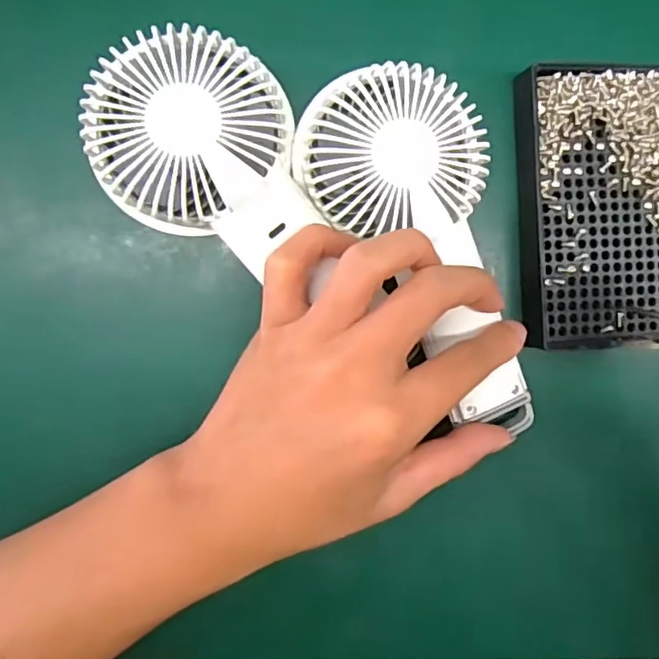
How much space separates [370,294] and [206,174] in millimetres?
84

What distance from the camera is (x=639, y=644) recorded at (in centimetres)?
31.9

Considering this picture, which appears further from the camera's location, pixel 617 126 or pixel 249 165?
pixel 617 126

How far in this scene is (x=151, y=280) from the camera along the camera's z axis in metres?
0.28

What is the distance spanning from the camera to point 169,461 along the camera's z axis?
251mm

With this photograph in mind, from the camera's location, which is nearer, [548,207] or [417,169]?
[417,169]

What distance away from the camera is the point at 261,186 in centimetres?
24.2

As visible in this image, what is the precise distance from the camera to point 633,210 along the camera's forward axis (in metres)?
0.27

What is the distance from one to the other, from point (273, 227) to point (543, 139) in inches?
5.42

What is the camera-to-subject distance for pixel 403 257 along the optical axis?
0.22m

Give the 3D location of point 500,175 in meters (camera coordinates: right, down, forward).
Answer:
(0.088, -0.080, 0.285)

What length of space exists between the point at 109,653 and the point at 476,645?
0.18 m

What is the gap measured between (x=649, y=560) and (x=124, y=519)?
26.9cm

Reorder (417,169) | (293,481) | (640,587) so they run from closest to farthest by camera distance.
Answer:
(293,481), (417,169), (640,587)

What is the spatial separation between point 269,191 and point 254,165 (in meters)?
0.01

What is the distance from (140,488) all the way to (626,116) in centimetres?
27.5

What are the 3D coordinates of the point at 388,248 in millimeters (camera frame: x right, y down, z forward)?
(23, -31, 218)

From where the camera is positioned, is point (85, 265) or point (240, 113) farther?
point (85, 265)

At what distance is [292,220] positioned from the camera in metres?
0.25

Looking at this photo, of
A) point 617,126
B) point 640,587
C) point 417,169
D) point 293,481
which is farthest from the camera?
point 640,587

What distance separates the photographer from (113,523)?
0.24 metres

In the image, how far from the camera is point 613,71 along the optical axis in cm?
25.6

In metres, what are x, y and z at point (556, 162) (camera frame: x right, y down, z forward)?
(0.111, -0.082, 0.267)
